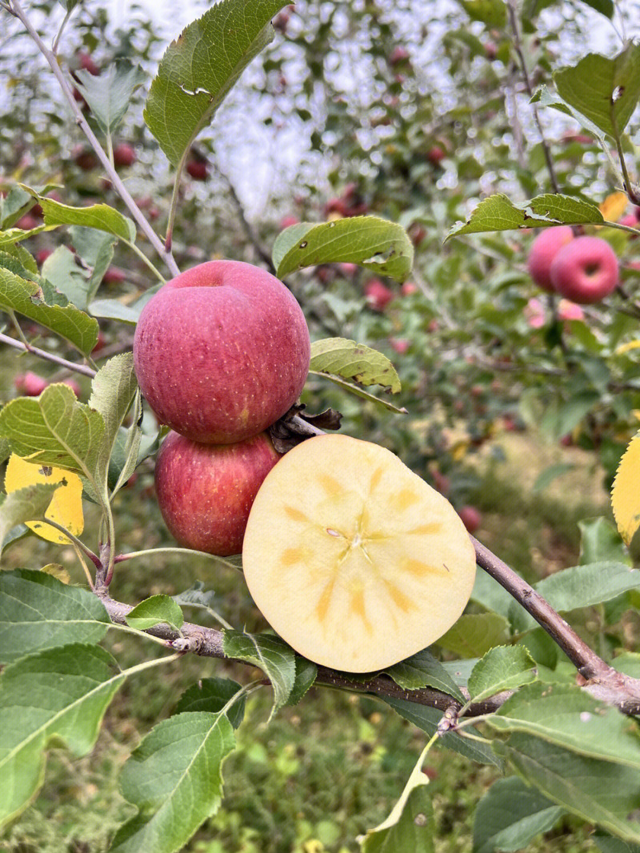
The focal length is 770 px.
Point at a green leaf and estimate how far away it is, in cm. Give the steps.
Pixel: (527, 213)
Edges: (453, 225), (597, 208)
Apparent size = √((597 − 453)² + (225 − 208)²) = 145 px
Actual size ≈ 6.4 cm
Depth = focal length × actual size / apparent size = 770 × 6.4 / 145 = 34.0 cm
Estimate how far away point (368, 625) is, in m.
0.321
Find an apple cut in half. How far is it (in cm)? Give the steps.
Pixel: (354, 555)
Edges: (276, 466), (433, 641)
Apparent size = √((433 − 276)² + (641 − 466)²) = 235 px
Actual size ≈ 10.0 cm
Depth = focal length × actual size / apparent size = 770 × 10.0 / 235 = 32.8 cm
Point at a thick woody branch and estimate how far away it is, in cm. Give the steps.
Pixel: (327, 678)
Edges: (102, 603), (494, 709)
Apparent size = √((494 − 102)² + (709 − 603)²) = 406 px
Actual size ≈ 16.9 cm
Depth = focal length × actual size / apparent size = 770 × 16.9 / 406 = 32.1 cm
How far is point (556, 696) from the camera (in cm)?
26.9
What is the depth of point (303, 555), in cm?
33.2
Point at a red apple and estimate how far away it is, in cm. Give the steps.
Pixel: (221, 352)
Edges: (188, 436), (256, 267)
Apparent size = √((256 − 188)² + (436 − 267)²) = 182 px
Actual size ≈ 7.7 cm
Depth = focal length × actual size / apparent size = 770 × 7.7 / 182 = 32.6 cm
